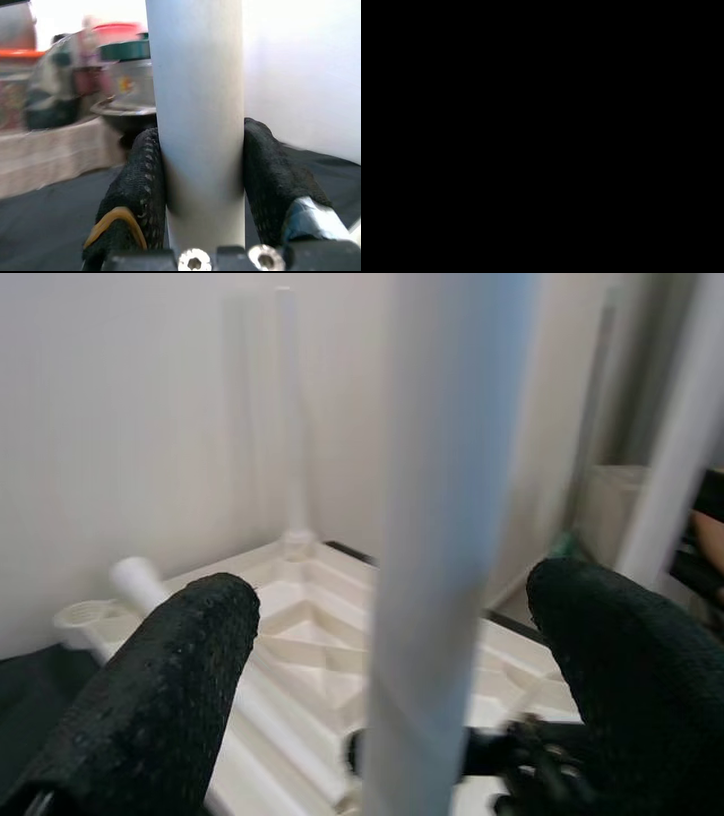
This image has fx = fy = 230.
Question: Find the depth of the leg at column 197, row 113. Use metres. Answer in JSON.
Answer: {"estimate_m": 0.071}

Question: Give me the depth of the surface at column 154, row 71. Use metres. Answer in JSON.
Answer: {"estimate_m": 0.075}

Question: Camera-to-surface at column 50, row 138 range (metres)? Answer in JSON.
Answer: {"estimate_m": 0.807}

Question: does the surface at column 212, row 27 exceed 0.04 metres in distance from the camera
Answer in JSON.
Answer: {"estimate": true}

Question: Work out how far the surface at column 253, row 153 is from the camera's viewpoint. Use metres. Answer in JSON.
Answer: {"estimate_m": 0.074}

Question: Find the depth of the surface at column 225, row 112. Use metres. Answer in JSON.
Answer: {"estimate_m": 0.072}

Question: What's the depth of the surface at column 151, row 138 in this frame (metres)? Answer in JSON.
Answer: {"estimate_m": 0.082}

Question: From the camera, how far is the surface at column 253, row 168 (metres)? Answer in JSON.
Answer: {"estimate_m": 0.072}

